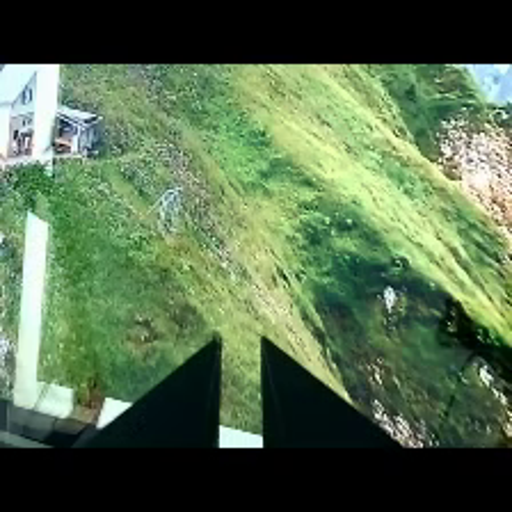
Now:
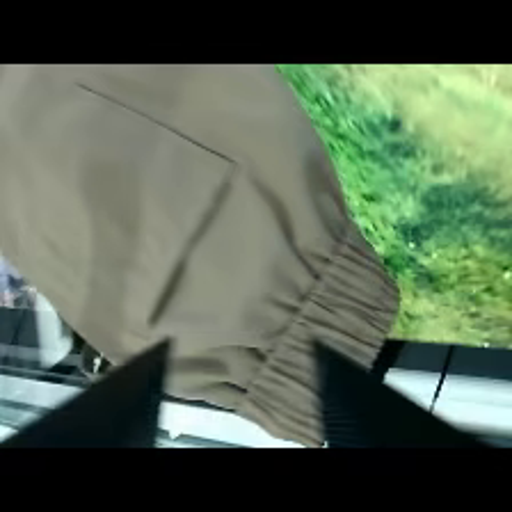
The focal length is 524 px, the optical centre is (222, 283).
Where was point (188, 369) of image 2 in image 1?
out of view
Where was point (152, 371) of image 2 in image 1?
on the gripper
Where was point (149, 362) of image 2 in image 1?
on the gripper
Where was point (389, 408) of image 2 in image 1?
on the gripper
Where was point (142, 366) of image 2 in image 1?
on the gripper
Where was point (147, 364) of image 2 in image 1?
on the gripper
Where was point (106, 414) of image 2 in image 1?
on the gripper
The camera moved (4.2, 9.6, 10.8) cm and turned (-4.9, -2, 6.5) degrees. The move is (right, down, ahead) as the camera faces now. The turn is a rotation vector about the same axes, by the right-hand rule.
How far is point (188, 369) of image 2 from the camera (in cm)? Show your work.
Same point in image 1: out of view, so can't triangulate
Depth by eye ≈ 28.2 cm
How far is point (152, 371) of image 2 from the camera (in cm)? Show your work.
Same point in image 1: it moves with the camera, so can't triangulate
Depth by eye ≈ 14.2 cm
